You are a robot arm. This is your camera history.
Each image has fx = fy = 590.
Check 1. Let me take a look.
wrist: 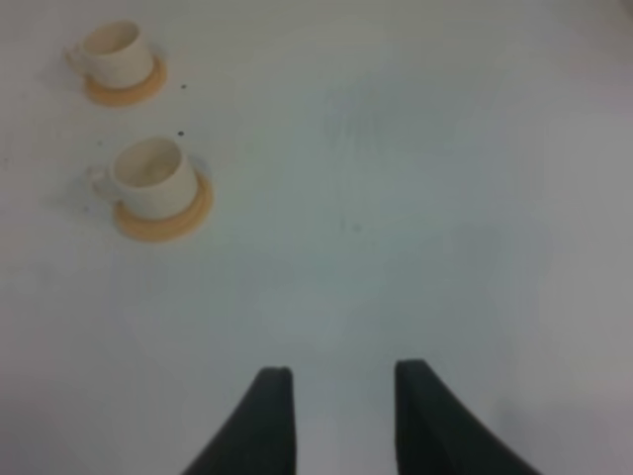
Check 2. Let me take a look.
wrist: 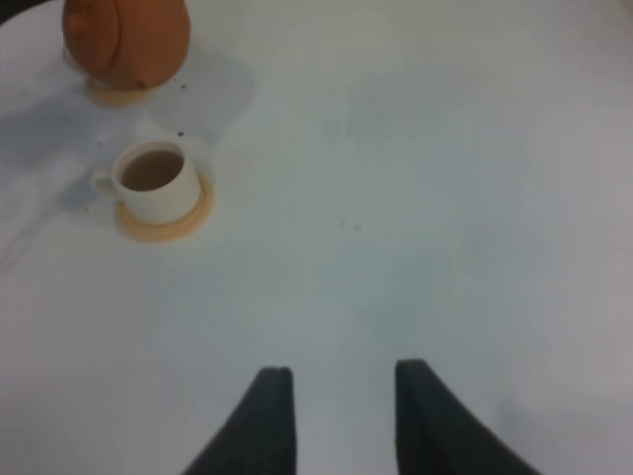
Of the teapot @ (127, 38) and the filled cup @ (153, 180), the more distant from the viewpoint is the filled cup.
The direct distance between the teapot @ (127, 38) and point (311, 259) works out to 198 millimetres.
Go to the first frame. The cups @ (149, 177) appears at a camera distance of 480 millimetres.
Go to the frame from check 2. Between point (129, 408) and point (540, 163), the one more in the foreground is point (129, 408).
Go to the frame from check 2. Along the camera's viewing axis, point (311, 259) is 445 millimetres out.
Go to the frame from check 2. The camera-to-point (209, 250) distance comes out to 457 millimetres.
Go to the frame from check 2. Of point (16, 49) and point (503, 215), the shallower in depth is point (503, 215).
